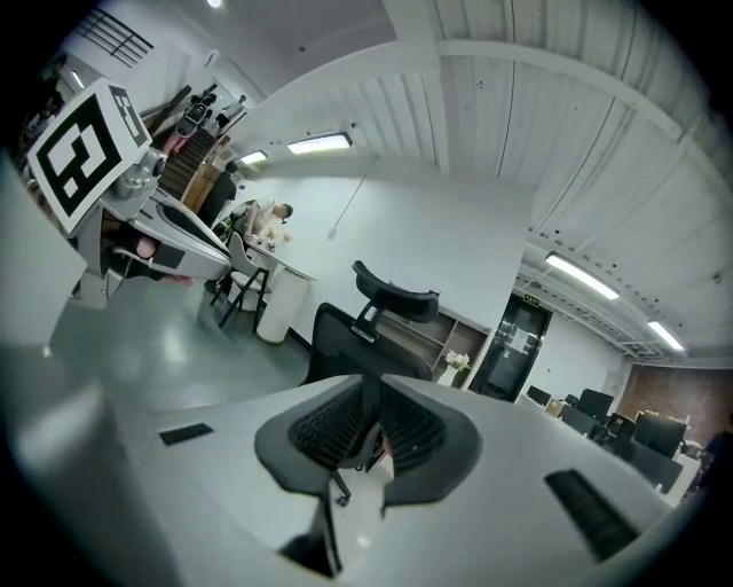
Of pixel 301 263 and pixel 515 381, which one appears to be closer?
pixel 301 263

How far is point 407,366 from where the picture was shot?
1.719 ft

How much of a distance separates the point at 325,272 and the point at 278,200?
76.59 inches

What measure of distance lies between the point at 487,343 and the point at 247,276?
206.5 cm

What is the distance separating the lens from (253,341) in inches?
53.66

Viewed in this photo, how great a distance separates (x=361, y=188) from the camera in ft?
6.565

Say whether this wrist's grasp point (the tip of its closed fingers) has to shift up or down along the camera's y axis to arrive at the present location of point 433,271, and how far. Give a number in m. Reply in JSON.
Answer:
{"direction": "up", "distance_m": 0.237}

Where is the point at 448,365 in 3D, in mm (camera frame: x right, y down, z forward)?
(537, 500, 1076)

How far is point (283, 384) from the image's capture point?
1088 mm

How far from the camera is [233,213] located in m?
1.681

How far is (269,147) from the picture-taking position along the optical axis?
8.516 ft

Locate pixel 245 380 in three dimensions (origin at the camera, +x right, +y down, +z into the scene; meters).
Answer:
(-0.797, 0.564, 0.902)

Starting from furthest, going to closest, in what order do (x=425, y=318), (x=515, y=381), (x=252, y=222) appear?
(x=515, y=381) → (x=252, y=222) → (x=425, y=318)

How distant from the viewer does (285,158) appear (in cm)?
287.2

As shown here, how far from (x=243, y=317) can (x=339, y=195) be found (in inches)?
74.66

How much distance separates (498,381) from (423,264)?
378.9 centimetres

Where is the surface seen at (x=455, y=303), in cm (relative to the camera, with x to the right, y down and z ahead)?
(69.8, 9.1, 133.1)

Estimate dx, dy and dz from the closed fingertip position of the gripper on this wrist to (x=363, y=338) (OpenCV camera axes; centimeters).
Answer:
(-1.4, 10.0, 44.9)

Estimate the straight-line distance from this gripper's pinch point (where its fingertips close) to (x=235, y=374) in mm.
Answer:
1249

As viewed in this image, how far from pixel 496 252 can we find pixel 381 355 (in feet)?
4.610

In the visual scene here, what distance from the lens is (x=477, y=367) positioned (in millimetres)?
1122

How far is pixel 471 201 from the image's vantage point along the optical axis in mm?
1470

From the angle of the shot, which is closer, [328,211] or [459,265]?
[459,265]

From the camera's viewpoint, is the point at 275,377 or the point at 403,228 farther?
the point at 403,228

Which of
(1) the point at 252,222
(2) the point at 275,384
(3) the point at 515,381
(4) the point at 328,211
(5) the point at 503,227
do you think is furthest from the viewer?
(3) the point at 515,381

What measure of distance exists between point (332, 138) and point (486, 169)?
1.725 meters

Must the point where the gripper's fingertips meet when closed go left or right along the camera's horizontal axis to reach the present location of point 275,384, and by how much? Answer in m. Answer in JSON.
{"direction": "left", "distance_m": 0.651}
